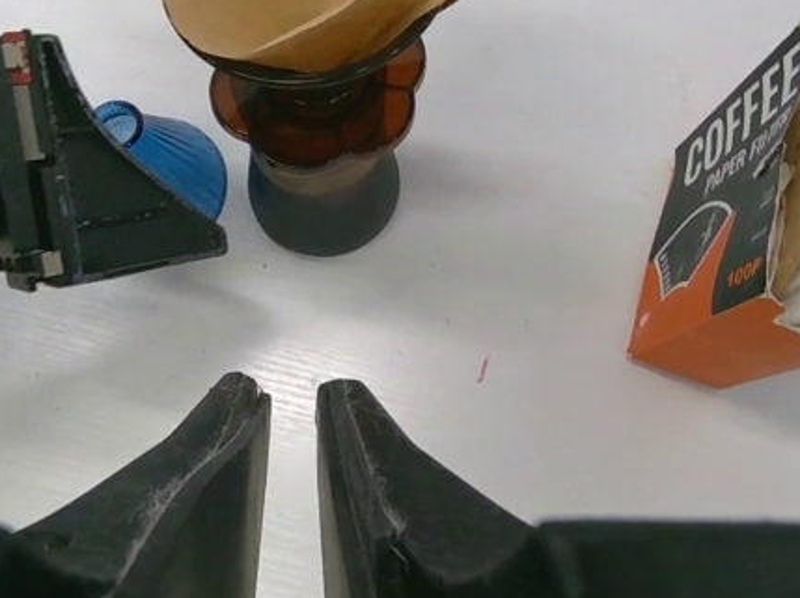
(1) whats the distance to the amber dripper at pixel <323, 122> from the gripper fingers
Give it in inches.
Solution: Measured at the fingertips, my distance to the amber dripper at pixel <323, 122> is 8.0in.
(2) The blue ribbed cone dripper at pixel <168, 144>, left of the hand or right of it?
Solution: To grasp the blue ribbed cone dripper at pixel <168, 144>, the jaws have to slide left.
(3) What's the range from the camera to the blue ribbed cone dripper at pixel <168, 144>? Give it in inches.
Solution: Seen from the camera, the blue ribbed cone dripper at pixel <168, 144> lies at a depth of 17.7in.
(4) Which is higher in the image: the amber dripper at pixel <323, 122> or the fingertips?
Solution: The amber dripper at pixel <323, 122> is higher in the image.
